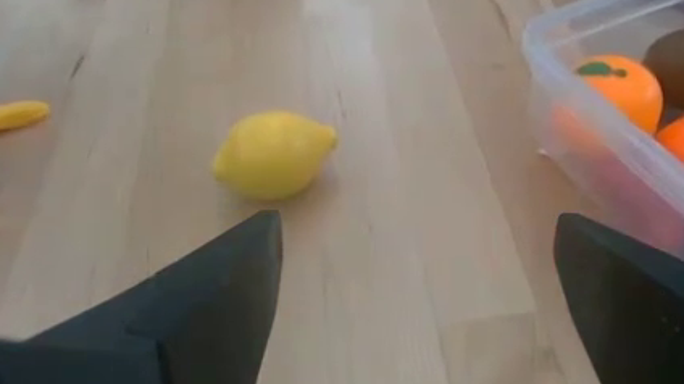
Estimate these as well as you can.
(1) Would the lemon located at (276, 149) be too far away for the gripper fingertips to reach if they can move at most 13 in in a straight line?
Solution: no
(2) Is the tupperware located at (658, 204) out of reach for the gripper fingertips if they can only go 4.3 in in a straight line?
Solution: yes
